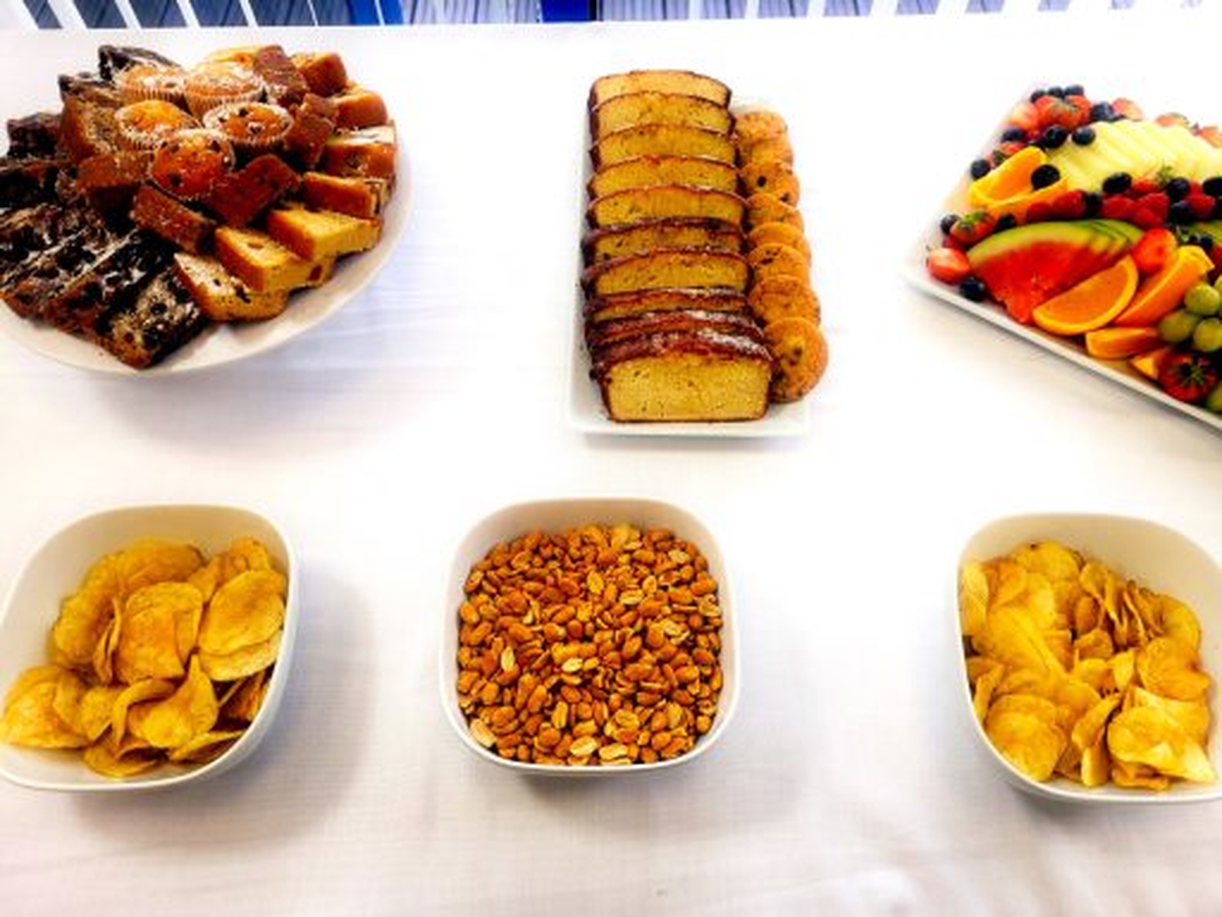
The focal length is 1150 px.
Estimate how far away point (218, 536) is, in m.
0.619
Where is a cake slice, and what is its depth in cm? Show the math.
Position in the image: (683, 378)
Opposite edges: (595, 378), (769, 376)
Apparent size = √((769 - 595)² + (378 - 376)²) = 174 px
Physical size ≈ 10.6 cm
Distance = focal length · physical size / apparent size = 1150 · 10.6 / 174 = 70.1 cm
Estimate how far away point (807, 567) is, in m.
0.672
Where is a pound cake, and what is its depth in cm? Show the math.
Position in the image: (693, 256)
Opposite edges: (667, 70), (717, 421)
Apparent size = √((717 - 667)² + (421 - 70)²) = 355 px
Physical size ≈ 23.2 cm
Distance = focal length · physical size / apparent size = 1150 · 23.2 / 355 = 75.2 cm
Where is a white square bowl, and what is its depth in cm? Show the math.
Position in the image: (557, 524)
Opposite edges: (449, 586), (736, 631)
Apparent size = √((736 - 449)² + (631 - 586)²) = 291 px
Physical size ≈ 15.7 cm
Distance = focal length · physical size / apparent size = 1150 · 15.7 / 291 = 62.0 cm
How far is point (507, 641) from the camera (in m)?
0.587
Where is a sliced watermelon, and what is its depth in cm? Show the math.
Position in the image: (1046, 259)
Opposite edges: (977, 275), (1139, 230)
Apparent size = √((1139 - 977)² + (275 - 230)²) = 168 px
Physical size ≈ 11.2 cm
Distance = focal length · physical size / apparent size = 1150 · 11.2 / 168 = 76.7 cm
